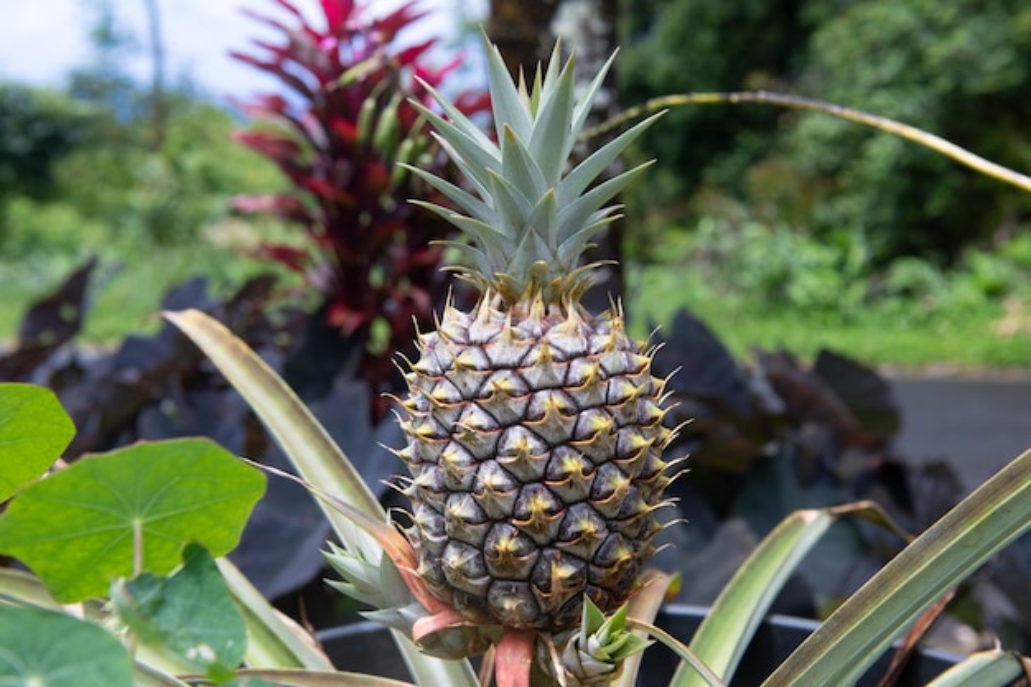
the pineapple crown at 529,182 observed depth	660 mm
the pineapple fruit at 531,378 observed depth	641 mm
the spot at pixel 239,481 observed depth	585 mm
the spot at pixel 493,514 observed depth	645 mm
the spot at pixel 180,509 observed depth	584 mm
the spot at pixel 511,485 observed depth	642 mm
